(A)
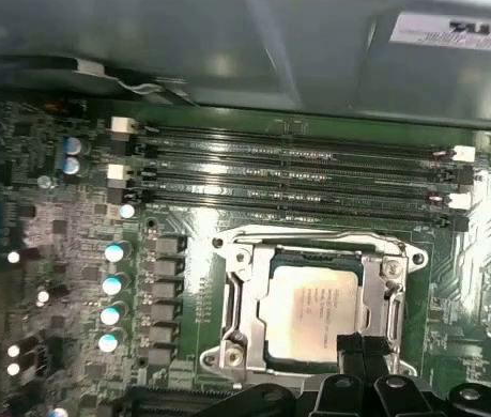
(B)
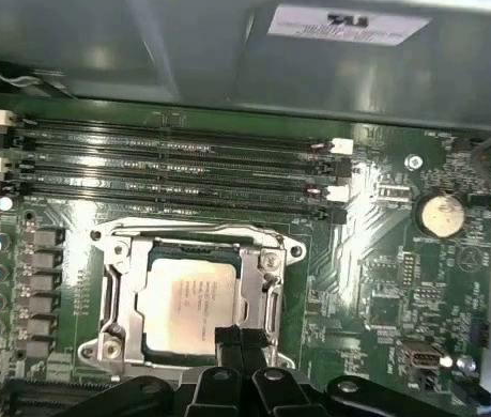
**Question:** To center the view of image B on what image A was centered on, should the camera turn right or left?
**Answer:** left

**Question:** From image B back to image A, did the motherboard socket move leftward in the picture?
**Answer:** no

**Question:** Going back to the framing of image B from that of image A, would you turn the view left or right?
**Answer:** right

